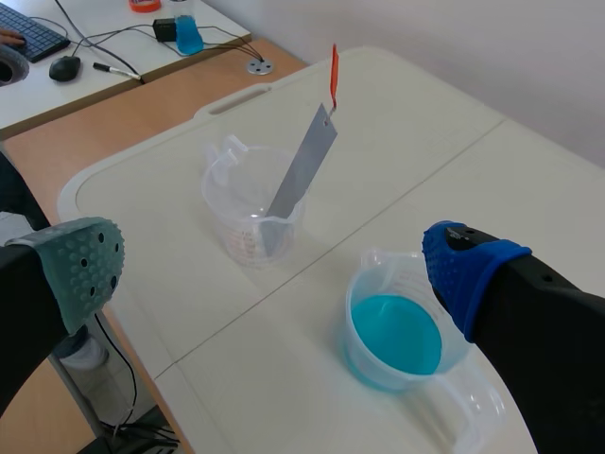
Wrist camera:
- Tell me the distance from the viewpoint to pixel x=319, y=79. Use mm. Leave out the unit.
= 566
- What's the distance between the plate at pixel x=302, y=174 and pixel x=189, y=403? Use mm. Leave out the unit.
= 212
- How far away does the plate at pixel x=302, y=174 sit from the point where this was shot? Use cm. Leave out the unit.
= 32.0
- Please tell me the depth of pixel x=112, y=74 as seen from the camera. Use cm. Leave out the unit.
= 91.3
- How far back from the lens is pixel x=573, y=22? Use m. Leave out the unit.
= 0.516
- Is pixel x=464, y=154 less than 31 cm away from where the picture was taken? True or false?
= False.
